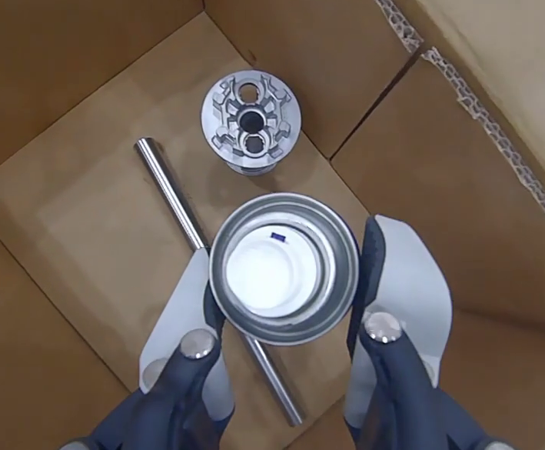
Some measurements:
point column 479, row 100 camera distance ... 13 centimeters.
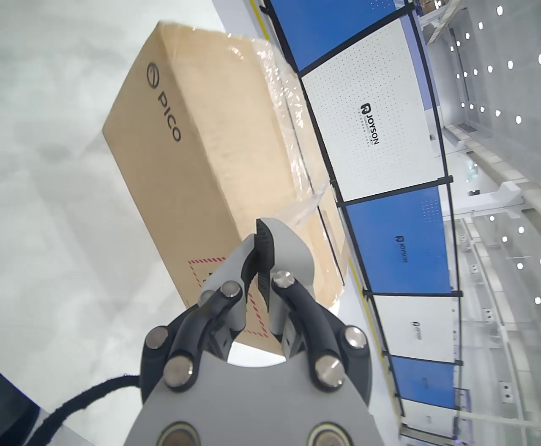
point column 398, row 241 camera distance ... 245 centimeters.
